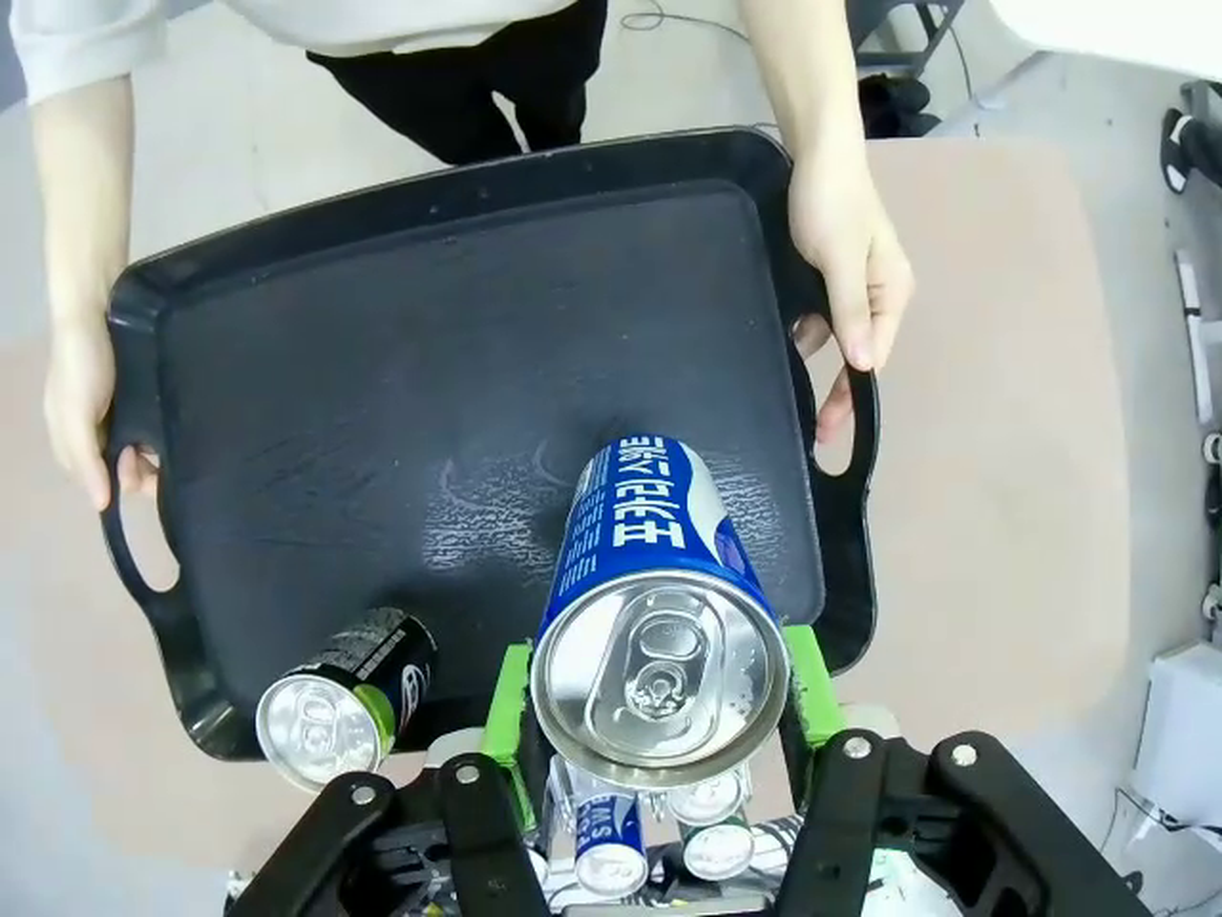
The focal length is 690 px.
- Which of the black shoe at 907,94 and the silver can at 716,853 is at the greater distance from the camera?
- The black shoe
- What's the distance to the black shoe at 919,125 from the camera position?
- 131.3 centimeters
